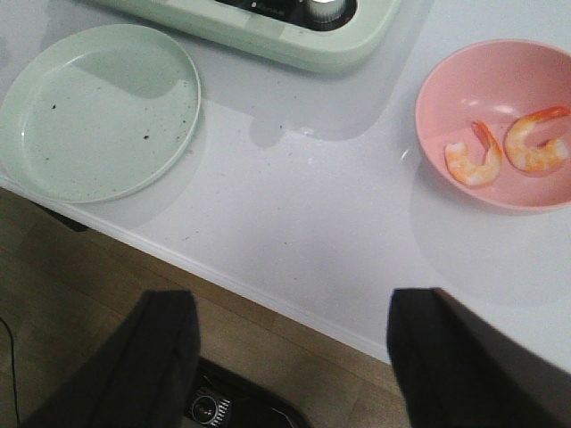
<question>What's the range from the camera to the spot at (490, 409) in inches? Just the number.</question>
<answer>2.9</answer>
<question>depth from camera for the spot at (507, 156)
[inches] Just the number.</question>
<answer>13.5</answer>
<question>please estimate depth for the spot at (103, 277)
[inches] Just the number.</question>
<answer>46.6</answer>
<question>Can you tell how far the spot at (190, 321) is from the camera in inches? Just the number.</question>
<answer>4.0</answer>
<question>In this picture, how far from the camera is the spot at (218, 193) in inches? Just the number.</question>
<answer>14.5</answer>
<question>Distance from camera: which is greater, the spot at (180, 67) or the spot at (134, 359)?</question>
<answer>spot at (180, 67)</answer>
<question>Could you work out the distance between the spot at (490, 409) and the spot at (190, 321) in inches? Just the number.</question>
<answer>2.5</answer>
<question>How much is the distance from the spot at (507, 156) to the spot at (218, 193) in inches? Just the number.</question>
<answer>9.1</answer>
